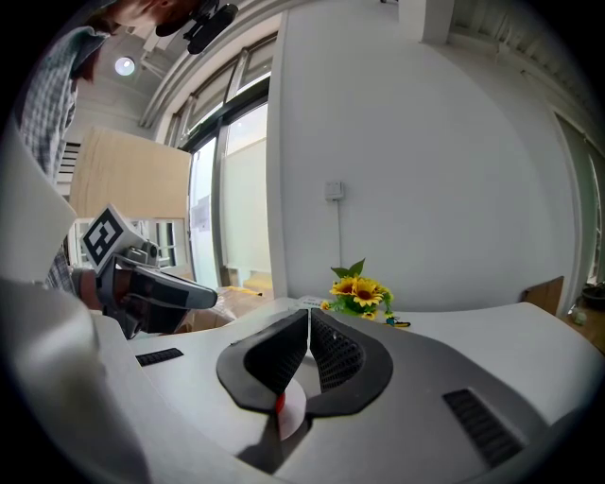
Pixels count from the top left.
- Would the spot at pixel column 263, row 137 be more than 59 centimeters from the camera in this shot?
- yes
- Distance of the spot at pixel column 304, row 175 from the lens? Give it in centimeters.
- 67.4 centimeters.
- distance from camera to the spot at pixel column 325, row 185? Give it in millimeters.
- About 624 millimeters from the camera.
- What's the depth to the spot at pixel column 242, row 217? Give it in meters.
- It's roughly 1.294 meters from the lens.
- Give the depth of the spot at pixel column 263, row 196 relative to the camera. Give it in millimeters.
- I'd say 1170 millimeters.
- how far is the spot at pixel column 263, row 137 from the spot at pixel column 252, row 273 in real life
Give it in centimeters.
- It's about 136.7 centimeters.
